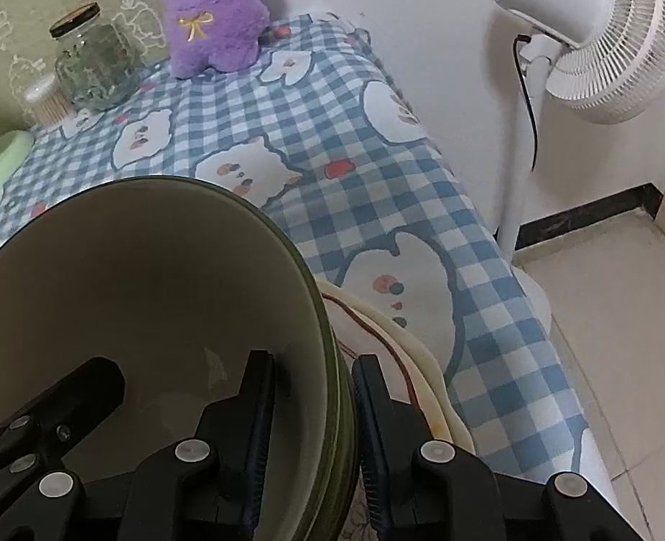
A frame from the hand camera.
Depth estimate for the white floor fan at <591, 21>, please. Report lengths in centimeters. About 42.6 cm.
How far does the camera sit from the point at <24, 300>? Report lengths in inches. About 4.7 in.
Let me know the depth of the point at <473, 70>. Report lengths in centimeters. About 68.4 cm.
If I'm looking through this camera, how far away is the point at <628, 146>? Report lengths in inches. About 36.1 in.
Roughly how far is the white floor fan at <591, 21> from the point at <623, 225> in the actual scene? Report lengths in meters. About 0.859 m.
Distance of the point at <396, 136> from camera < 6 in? No.
